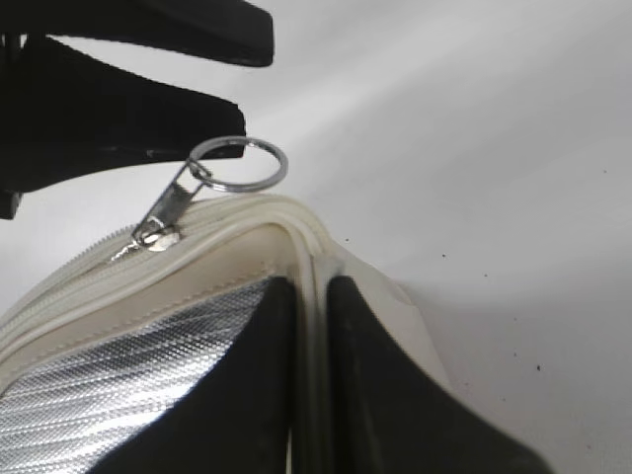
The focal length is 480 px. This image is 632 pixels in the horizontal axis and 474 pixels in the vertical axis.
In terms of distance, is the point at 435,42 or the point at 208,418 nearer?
the point at 208,418

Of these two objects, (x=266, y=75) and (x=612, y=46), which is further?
(x=266, y=75)

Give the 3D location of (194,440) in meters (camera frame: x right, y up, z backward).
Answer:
(-0.016, -0.028, -0.061)

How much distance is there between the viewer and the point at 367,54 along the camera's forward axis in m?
0.238

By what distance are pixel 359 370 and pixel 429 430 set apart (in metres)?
0.018

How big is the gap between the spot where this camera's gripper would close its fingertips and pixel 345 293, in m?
0.018

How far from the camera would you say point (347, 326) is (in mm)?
93

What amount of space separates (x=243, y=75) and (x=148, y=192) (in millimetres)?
90

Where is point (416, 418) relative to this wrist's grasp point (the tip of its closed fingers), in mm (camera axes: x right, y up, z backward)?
(14, -2, 55)

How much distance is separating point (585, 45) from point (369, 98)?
3.55 inches

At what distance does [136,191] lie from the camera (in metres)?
0.297

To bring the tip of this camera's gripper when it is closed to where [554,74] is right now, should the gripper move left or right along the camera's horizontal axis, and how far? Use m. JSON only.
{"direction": "right", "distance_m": 0.096}

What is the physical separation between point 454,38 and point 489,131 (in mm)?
50

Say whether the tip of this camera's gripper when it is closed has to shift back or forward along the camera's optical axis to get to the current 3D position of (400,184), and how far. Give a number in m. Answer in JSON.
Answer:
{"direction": "forward", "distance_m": 0.091}

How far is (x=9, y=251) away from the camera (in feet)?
1.109

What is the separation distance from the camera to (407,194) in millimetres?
209

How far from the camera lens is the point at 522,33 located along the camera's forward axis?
8.18 inches

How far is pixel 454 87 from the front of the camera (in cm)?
21.3

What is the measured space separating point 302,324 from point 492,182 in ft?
0.410

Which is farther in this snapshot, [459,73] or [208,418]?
[459,73]

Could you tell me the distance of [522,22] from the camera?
210 millimetres

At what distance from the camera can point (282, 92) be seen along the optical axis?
0.256m

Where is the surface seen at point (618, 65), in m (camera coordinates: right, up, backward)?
(0.117, 0.060, -0.190)

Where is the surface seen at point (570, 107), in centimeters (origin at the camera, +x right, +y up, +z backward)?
(9.9, 4.4, -19.2)

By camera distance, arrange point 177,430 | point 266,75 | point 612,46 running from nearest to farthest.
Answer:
point 177,430, point 612,46, point 266,75

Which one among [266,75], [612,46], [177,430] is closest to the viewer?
[177,430]

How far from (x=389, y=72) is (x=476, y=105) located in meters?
0.046
